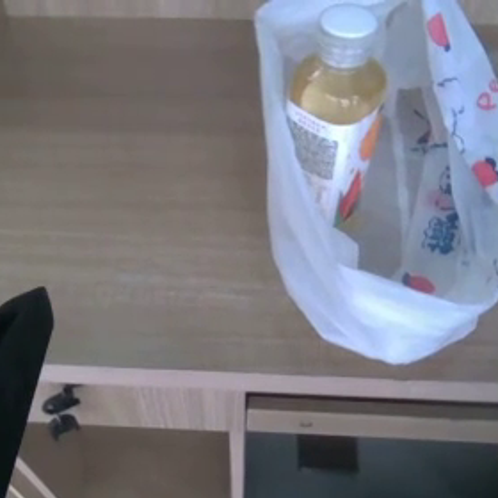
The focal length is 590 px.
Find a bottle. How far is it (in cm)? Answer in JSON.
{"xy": [338, 86], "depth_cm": 38.4}
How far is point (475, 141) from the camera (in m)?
0.47
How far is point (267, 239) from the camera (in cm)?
50.0
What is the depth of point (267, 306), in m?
0.46
